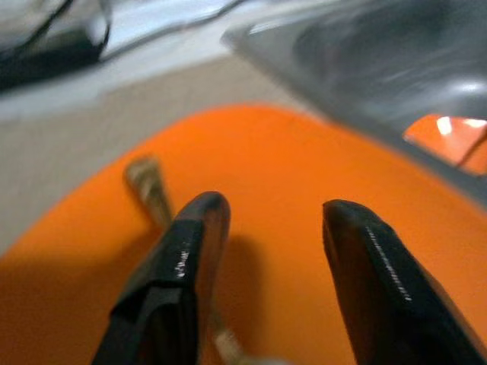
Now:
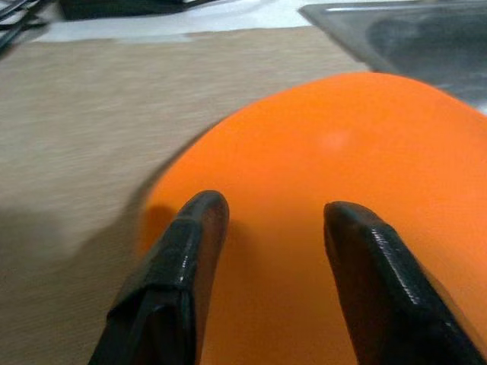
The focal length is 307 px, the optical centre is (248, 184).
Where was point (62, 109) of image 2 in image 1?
out of view
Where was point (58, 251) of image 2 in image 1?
out of view
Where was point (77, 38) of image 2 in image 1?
out of view
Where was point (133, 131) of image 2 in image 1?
[17, 231]
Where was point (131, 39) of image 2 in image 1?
[38, 114]
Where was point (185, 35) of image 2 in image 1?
[94, 96]
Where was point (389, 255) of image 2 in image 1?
on the gripper
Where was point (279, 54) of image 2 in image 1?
[195, 94]
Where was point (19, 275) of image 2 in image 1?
out of view
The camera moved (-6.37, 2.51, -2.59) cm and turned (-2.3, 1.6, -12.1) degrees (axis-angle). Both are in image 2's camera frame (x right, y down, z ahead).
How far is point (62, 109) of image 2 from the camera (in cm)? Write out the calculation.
Same point in image 1: out of view, so can't triangulate
Estimated depth ~ 20.5 cm
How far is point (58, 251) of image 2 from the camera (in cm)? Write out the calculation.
Same point in image 1: out of view, so can't triangulate
Estimated depth ~ 13.4 cm
